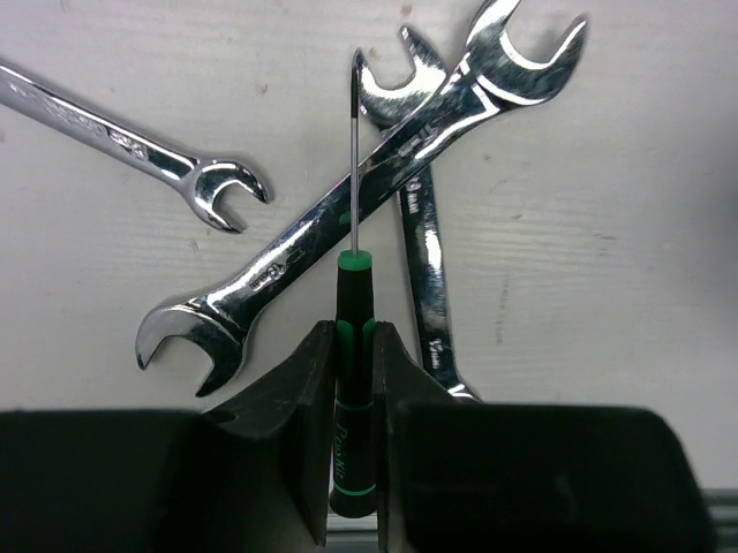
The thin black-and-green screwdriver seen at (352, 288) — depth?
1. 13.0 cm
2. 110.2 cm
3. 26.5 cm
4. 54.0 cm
1
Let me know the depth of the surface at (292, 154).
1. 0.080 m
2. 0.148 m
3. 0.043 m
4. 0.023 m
2
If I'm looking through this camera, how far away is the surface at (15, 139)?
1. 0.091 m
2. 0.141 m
2
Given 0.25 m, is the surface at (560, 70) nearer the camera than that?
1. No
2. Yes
2
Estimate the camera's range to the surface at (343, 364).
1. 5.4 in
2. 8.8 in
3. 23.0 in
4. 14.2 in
1
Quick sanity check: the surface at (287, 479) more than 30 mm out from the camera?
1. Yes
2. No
1
